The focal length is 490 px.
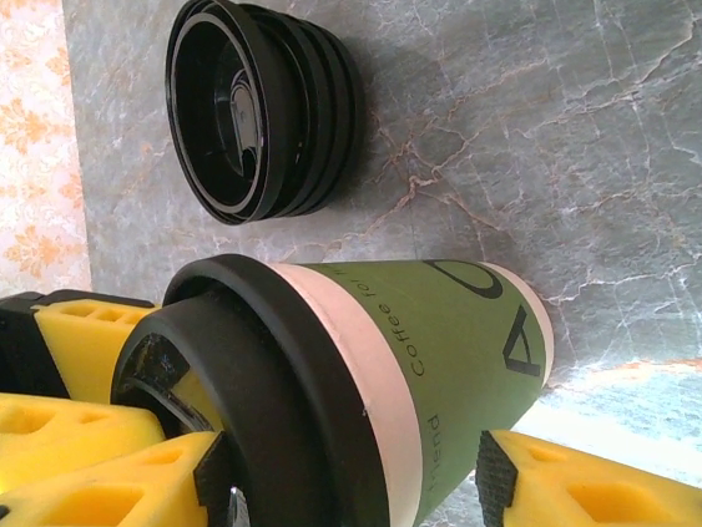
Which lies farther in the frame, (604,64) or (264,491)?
(604,64)

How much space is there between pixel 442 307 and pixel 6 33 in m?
0.62

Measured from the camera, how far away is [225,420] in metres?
0.08

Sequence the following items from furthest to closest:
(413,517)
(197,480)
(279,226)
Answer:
(279,226) → (413,517) → (197,480)

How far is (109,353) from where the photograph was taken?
166 mm

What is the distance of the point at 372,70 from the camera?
0.22 meters

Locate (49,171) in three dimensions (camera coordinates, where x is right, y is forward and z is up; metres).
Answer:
(-0.353, 0.568, 0.108)

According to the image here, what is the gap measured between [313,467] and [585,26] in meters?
0.15

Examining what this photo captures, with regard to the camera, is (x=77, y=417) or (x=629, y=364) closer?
(x=77, y=417)

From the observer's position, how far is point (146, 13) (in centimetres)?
36.5

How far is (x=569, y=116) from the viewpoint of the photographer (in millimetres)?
162

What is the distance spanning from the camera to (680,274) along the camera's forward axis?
0.474ft

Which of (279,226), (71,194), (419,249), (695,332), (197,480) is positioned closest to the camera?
(197,480)

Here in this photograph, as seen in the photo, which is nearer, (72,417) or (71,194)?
(72,417)

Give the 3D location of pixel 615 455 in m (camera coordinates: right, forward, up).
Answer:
(0.090, 0.164, -0.066)

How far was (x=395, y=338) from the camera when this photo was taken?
0.340 feet

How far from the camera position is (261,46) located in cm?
17.1

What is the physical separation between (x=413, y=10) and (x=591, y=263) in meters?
0.12

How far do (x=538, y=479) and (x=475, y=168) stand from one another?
0.14m

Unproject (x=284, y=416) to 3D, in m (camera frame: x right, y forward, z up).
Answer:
(-0.012, 0.086, -0.027)

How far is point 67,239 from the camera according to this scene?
1.934ft

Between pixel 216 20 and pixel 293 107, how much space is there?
0.04 m

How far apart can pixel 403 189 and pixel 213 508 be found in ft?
0.52
